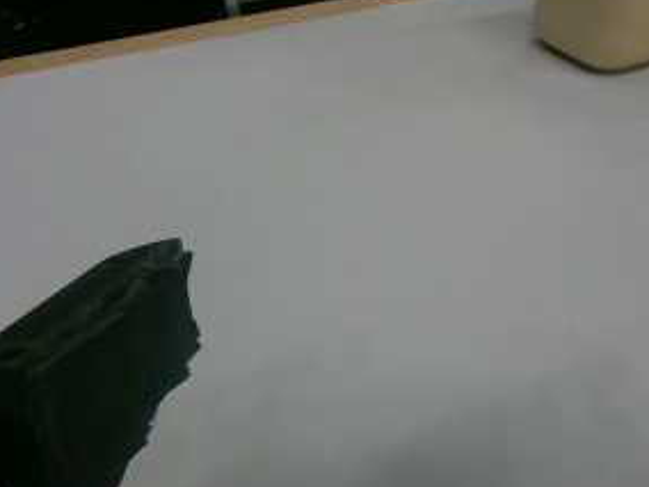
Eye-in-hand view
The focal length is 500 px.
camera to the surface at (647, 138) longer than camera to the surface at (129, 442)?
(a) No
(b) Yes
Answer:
b
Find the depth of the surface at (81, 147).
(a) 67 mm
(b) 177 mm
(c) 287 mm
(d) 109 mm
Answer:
c
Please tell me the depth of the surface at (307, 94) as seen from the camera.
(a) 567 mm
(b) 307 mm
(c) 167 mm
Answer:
b
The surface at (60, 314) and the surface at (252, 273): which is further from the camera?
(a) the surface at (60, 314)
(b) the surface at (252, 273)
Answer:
b
